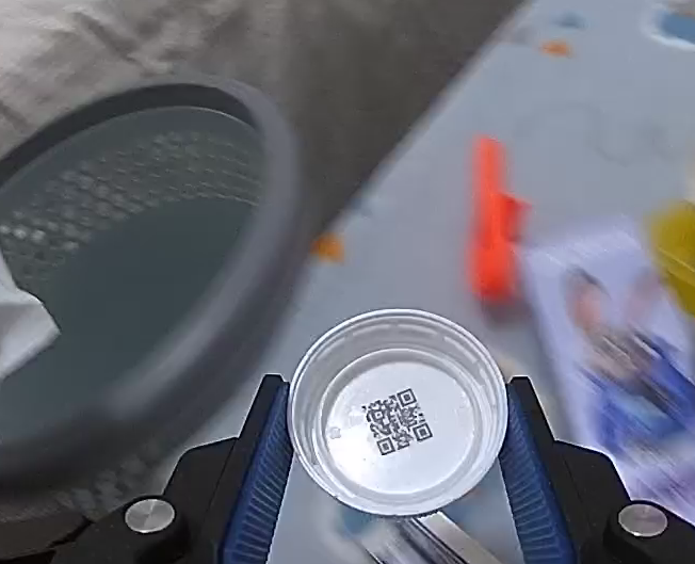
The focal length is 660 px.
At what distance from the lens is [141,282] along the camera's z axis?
47.4cm

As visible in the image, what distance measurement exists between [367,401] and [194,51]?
46.7 cm

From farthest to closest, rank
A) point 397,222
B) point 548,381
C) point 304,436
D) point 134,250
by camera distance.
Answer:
point 134,250 → point 397,222 → point 548,381 → point 304,436

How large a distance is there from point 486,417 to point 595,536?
0.046 m

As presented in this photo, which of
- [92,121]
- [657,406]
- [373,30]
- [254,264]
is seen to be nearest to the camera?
[657,406]

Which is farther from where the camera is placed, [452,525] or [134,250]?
[134,250]

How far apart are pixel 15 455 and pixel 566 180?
0.253 m

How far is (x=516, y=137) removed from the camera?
29.4cm

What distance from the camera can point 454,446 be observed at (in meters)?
0.120

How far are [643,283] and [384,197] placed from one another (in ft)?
0.433

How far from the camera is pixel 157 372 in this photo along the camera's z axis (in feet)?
0.758

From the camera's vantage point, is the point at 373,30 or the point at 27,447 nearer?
the point at 27,447

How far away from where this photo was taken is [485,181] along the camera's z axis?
0.881ft

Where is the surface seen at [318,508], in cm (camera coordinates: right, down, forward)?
(-1.1, 7.7, 21.4)

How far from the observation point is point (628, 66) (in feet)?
0.995

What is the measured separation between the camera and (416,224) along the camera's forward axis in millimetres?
278

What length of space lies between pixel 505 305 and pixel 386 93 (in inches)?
19.75

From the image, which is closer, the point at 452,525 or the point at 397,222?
the point at 452,525

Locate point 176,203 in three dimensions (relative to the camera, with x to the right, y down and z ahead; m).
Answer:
(-0.119, -0.053, 0.441)

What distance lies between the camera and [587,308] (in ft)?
0.639

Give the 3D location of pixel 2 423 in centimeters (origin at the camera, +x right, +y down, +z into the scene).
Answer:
(-21.7, 9.2, 36.5)

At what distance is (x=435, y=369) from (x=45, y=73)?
441 mm

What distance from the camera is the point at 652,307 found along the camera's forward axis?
187 mm
